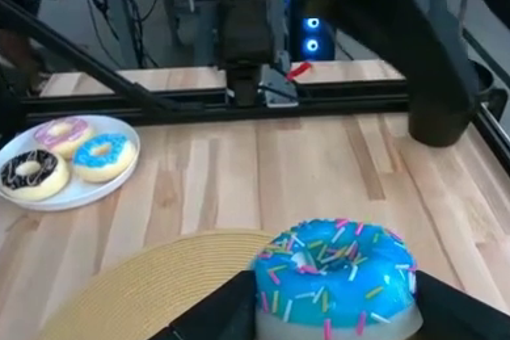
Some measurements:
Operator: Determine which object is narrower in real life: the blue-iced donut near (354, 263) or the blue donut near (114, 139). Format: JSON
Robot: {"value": "blue-iced donut"}
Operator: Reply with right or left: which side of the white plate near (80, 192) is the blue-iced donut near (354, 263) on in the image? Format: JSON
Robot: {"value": "right"}
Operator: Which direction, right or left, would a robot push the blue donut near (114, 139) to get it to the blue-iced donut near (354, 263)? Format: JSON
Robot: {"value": "right"}
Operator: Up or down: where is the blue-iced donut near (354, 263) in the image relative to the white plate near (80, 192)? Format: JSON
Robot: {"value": "down"}
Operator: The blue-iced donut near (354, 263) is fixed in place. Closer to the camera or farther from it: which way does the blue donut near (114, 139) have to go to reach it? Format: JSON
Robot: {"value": "closer"}
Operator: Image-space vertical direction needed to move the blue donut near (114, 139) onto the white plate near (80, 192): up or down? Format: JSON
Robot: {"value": "down"}
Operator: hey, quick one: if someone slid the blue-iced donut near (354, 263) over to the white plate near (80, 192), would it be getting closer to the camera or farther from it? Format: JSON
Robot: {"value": "farther"}
